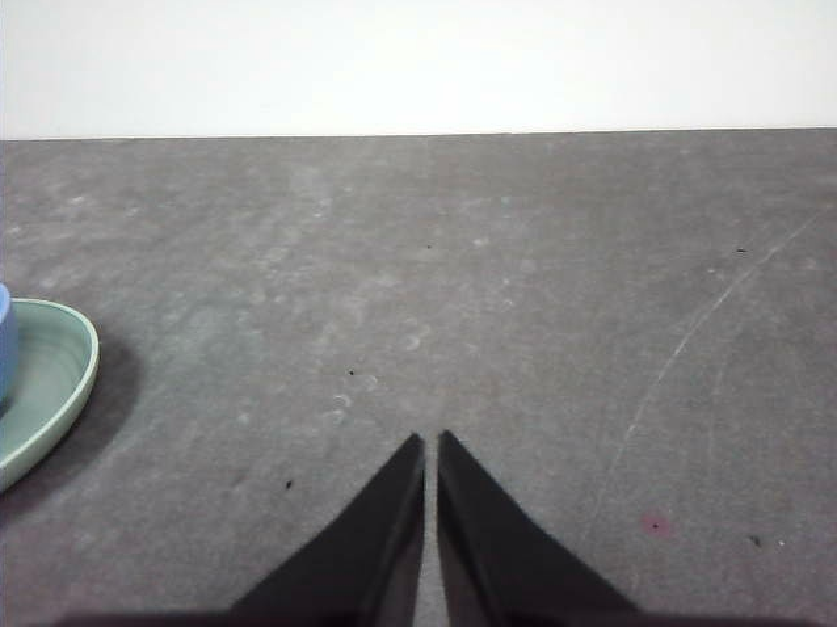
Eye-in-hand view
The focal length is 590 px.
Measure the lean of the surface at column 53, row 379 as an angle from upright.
approx. 86 degrees
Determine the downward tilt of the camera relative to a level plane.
approx. 33 degrees
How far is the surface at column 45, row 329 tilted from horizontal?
approx. 56 degrees
